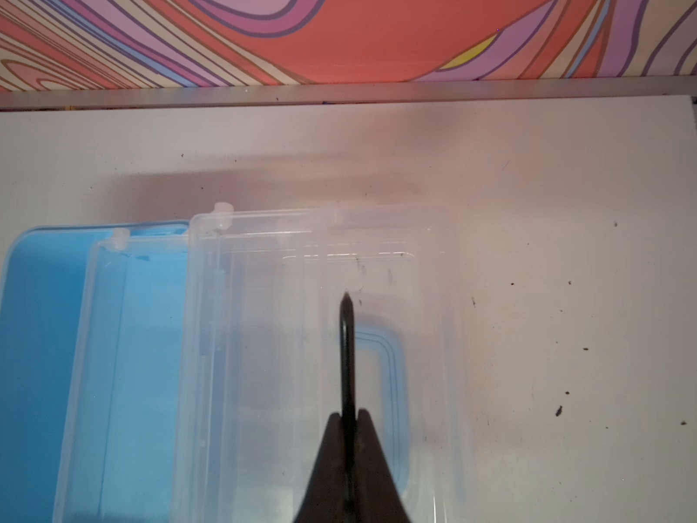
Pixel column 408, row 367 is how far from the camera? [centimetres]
roughly 24.7 centimetres
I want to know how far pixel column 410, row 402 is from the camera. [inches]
roughly 9.5 inches
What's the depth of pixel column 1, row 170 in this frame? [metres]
roughly 0.310 metres
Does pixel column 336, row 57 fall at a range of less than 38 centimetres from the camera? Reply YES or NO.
YES
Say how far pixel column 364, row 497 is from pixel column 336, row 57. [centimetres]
roughly 33.3 centimetres
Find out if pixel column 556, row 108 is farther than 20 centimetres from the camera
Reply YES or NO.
YES
